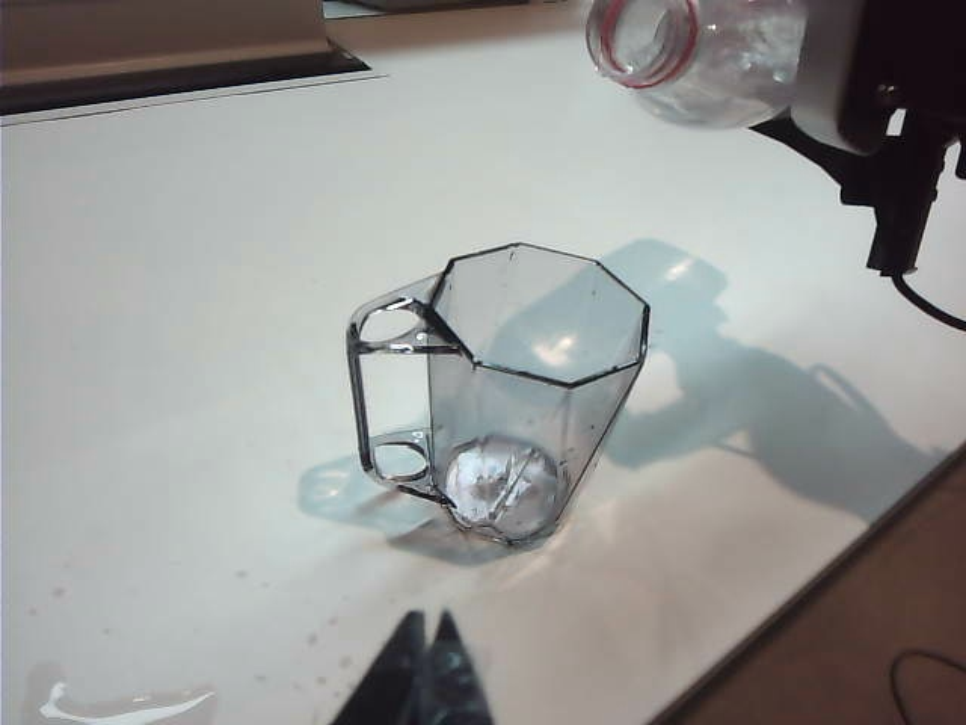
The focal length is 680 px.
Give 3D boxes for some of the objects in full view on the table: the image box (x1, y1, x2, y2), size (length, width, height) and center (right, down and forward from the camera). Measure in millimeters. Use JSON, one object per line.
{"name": "clear plastic mug", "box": [347, 243, 649, 544], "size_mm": [161, 104, 102], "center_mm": [-3, -11, 305]}

